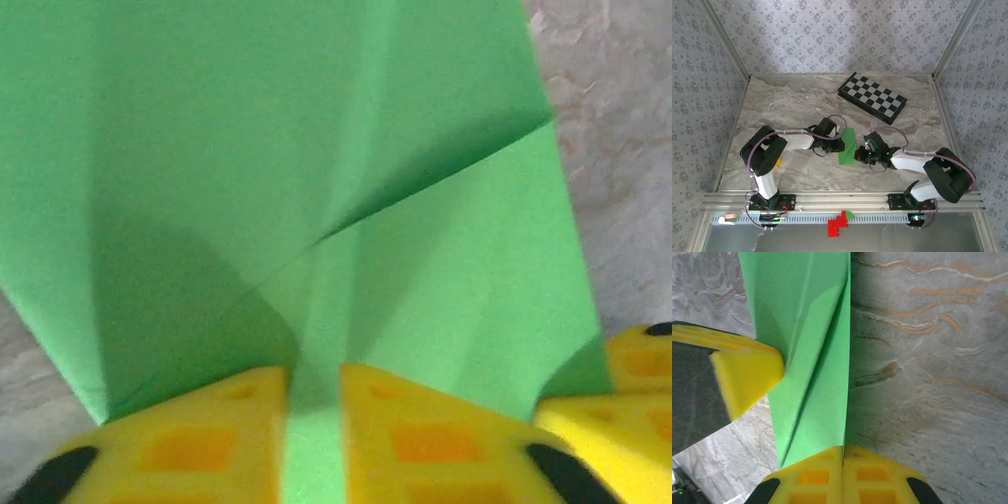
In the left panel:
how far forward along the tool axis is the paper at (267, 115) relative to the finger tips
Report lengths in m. Still 0.009 meters.
